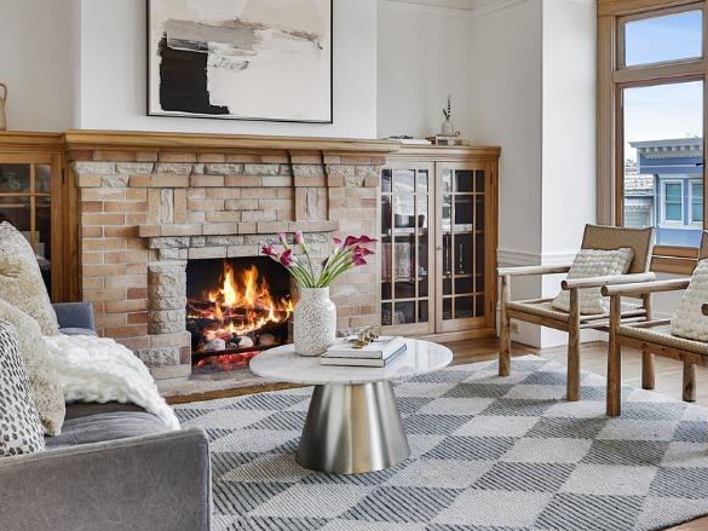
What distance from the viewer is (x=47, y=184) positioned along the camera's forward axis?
5.12 m

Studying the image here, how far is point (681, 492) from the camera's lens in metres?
3.03

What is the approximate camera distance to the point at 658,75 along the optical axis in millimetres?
5409

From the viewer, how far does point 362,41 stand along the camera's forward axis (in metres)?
5.48

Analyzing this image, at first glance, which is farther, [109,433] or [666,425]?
[666,425]

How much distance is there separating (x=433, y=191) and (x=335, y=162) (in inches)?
34.8

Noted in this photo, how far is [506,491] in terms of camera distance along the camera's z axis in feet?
10.3

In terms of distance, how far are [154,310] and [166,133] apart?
97cm

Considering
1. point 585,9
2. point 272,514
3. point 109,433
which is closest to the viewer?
point 109,433

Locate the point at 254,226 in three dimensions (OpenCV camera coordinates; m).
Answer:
(-0.55, -0.24, 5.25)

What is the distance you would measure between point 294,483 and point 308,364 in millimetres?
423

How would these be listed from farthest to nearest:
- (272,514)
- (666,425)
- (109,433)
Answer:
(666,425), (272,514), (109,433)

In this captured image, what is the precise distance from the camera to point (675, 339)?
366cm

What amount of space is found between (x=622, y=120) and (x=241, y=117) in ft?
8.35

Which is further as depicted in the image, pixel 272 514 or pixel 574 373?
pixel 574 373

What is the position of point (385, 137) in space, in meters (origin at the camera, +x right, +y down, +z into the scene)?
(0.24, -0.91, 6.10)

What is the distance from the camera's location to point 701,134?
5.18 m

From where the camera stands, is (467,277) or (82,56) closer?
(82,56)

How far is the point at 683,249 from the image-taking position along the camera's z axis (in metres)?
5.37

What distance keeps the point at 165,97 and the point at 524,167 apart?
237 centimetres

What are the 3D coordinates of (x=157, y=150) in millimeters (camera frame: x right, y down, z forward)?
(-1037, -649, 4959)

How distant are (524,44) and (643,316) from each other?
223 cm

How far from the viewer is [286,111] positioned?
5322mm
